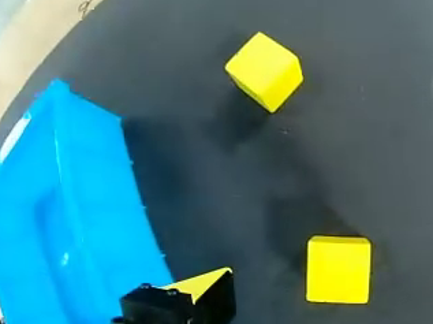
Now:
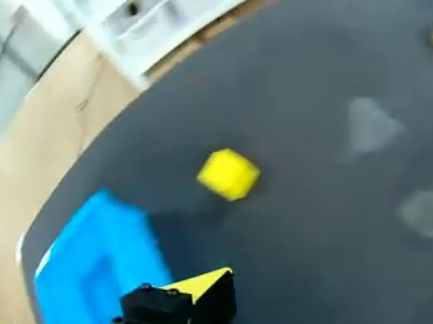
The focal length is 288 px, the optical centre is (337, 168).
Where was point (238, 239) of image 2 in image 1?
[261, 178]
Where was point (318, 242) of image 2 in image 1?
[386, 201]
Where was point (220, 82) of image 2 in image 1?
out of view
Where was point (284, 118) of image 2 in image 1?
[354, 15]
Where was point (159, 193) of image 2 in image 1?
[148, 94]
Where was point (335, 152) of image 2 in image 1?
[423, 77]
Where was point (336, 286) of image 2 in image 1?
[400, 268]
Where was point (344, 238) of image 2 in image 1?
[423, 201]
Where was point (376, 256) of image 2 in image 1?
out of view
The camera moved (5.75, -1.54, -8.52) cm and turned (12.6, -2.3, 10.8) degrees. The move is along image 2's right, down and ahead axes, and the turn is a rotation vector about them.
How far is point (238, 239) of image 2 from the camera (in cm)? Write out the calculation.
In image 1: (261, 178)
Lens distortion: too large to triangulate
Depth by eye: about 24.7 cm
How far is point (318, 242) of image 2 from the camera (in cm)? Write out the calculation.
In image 1: (386, 201)
Lens distortion: small
Without the rotation = (386, 201) rotated by (-12.6, 2.3, -10.8) degrees = (412, 256)
Shift in x = 412 - 318 = 94 px
Pixels from centre = 412 - 337 = 75 px
Depth = (focal length * move right - pixels from centre * move ahead) / shift = (288 * 5.75 - 75 * (-8.52)) / 94 = (1656 - (-639)) / 94 = 2295 / 94 = 24.4 cm
